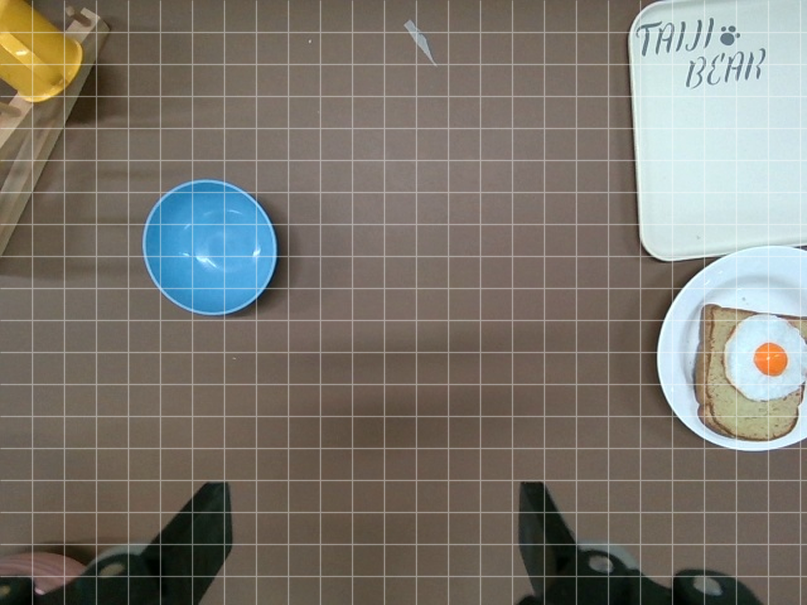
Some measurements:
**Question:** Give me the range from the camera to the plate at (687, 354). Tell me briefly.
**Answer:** Depth: 53.6 cm.

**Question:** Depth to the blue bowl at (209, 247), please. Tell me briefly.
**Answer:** Roughly 52.3 cm from the viewpoint.

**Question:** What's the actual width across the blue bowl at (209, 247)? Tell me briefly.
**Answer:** Approximately 13.6 cm.

